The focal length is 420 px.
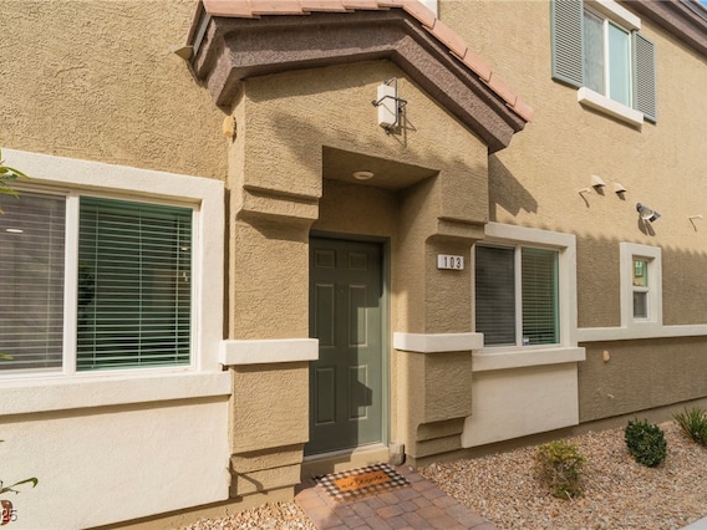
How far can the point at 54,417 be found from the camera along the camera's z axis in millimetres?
3198

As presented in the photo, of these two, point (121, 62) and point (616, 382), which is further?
point (616, 382)

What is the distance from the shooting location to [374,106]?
4.33 meters

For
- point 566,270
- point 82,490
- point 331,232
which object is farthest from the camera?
point 566,270

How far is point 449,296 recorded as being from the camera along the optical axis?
4.98 m

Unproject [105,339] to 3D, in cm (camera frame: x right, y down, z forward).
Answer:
(-213, 64, 355)

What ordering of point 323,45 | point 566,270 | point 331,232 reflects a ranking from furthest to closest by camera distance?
point 566,270
point 331,232
point 323,45

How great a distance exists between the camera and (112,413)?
340cm

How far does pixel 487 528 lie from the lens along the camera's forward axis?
3847 millimetres

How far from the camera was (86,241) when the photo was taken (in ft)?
11.5

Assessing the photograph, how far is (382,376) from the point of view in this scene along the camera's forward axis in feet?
17.2

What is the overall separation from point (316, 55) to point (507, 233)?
3.39 meters

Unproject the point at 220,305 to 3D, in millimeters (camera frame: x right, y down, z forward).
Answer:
(-1240, 378, 3889)

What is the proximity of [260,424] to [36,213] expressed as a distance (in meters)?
2.61

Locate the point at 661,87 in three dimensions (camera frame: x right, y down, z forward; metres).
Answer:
(5.88, -3.39, 8.11)

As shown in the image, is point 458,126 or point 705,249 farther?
point 705,249

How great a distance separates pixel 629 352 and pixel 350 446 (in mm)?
5123

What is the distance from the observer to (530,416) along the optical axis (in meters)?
5.75

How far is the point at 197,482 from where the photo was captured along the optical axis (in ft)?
12.1

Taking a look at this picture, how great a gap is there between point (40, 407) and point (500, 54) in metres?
6.69

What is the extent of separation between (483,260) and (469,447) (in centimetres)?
240

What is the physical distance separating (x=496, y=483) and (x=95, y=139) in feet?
17.5

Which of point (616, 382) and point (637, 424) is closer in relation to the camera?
point (637, 424)
